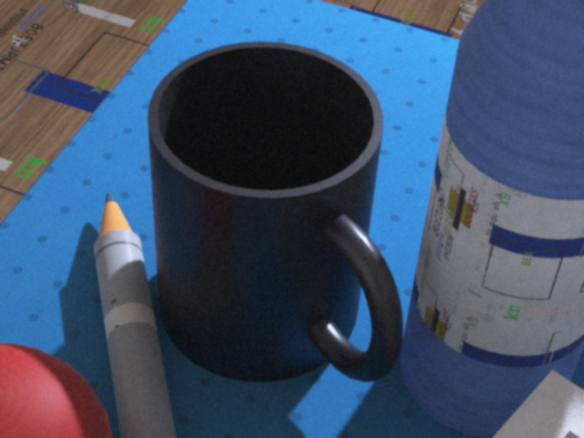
Find out if the mug near <269, 249> is farther than 18 cm from the camera Yes.
which one closer to camera, the spot at pixel <272, 76> or the spot at pixel <524, 296>? The spot at pixel <524, 296>.
Please give distance of the spot at pixel <524, 296> from the mug near <269, 249>. In cm, please. Roughly 7.8 cm.
Give the depth of the spot at pixel <71, 145> relative to the camera. In cm, please. Roughly 48.0 cm.
